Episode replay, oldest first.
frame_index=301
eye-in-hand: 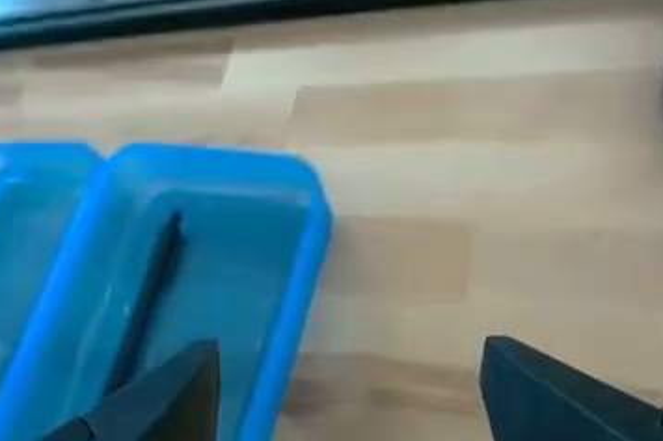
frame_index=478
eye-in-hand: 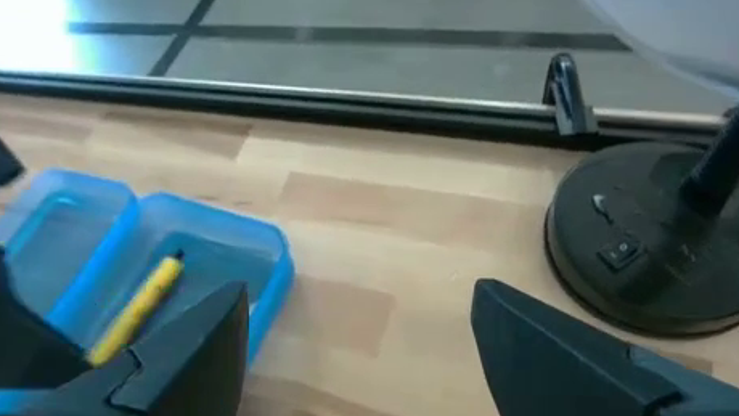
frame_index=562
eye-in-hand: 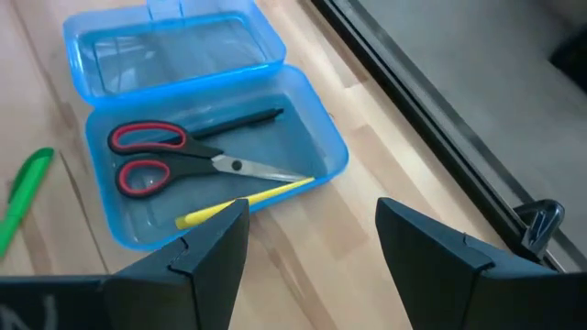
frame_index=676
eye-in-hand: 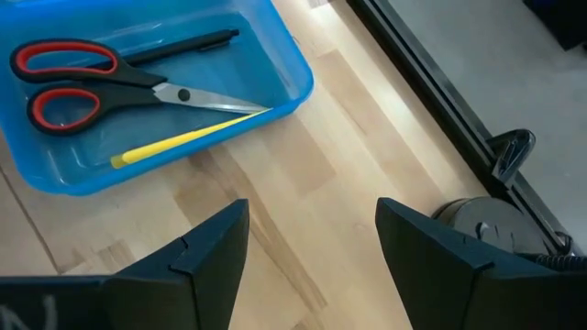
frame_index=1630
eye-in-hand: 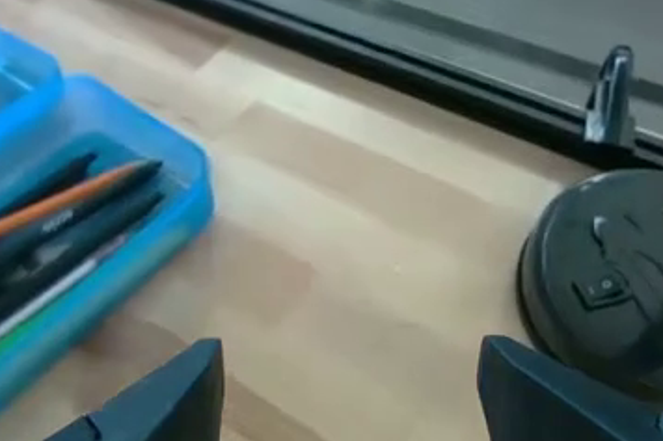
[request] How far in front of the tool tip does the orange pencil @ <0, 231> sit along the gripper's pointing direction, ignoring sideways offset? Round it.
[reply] 22 cm
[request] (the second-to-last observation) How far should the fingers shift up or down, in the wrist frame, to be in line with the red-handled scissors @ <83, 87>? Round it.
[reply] 3 cm up
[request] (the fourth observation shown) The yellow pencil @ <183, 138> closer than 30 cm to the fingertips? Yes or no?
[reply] yes
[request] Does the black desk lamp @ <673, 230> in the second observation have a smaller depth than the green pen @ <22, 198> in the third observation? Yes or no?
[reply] no
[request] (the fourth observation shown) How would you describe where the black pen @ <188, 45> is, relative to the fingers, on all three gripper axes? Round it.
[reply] 10 cm left, 6 cm up and 19 cm forward
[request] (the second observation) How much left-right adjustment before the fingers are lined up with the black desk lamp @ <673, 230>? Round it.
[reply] 19 cm right
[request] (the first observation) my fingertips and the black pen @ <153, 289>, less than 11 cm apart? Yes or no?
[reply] no
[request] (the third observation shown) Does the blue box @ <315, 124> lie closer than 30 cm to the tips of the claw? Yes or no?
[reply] yes
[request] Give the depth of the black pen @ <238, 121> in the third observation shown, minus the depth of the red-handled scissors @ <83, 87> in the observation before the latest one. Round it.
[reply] 10 cm
